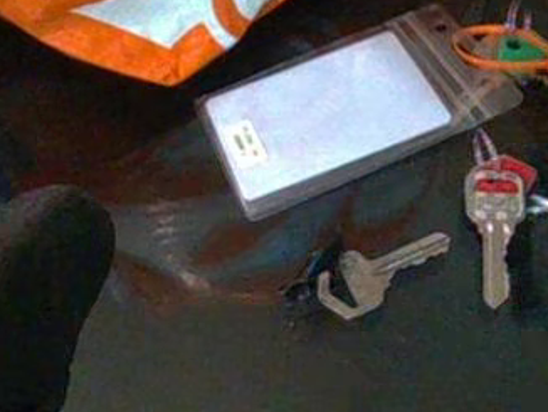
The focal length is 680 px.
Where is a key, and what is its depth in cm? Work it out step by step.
Position in the image: (493, 190)
Opposite edges: (495, 170), (495, 308)
Apparent size = 308 - 170 = 138 px
True size ≈ 4.6 cm
Depth = focal length · true size / apparent size = 680 · 4.6 / 138 = 22.7 cm
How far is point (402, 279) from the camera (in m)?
0.217
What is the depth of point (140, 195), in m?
0.254
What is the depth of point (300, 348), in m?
0.211
